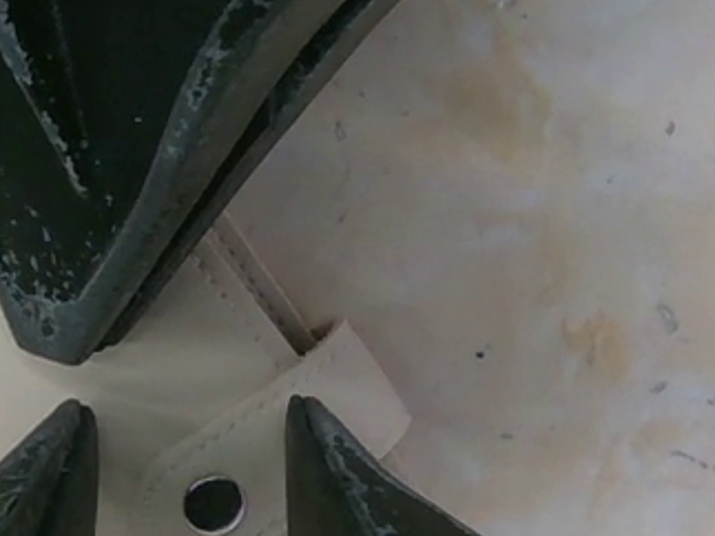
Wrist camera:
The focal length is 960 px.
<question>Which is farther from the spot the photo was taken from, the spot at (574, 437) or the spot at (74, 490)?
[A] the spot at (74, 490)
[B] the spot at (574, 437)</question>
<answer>B</answer>
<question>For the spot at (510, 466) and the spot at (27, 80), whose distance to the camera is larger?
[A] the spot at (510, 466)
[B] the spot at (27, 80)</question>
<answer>A</answer>
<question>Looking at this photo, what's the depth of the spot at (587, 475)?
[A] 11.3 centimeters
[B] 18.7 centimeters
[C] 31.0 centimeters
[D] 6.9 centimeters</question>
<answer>B</answer>
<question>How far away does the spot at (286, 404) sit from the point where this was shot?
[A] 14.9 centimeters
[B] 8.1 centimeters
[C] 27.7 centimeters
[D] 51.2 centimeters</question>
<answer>A</answer>
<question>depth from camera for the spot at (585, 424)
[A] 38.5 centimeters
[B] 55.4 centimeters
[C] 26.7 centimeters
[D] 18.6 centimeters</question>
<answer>D</answer>
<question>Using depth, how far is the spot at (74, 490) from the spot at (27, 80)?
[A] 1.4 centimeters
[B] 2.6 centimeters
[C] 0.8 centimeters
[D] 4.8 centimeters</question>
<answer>D</answer>
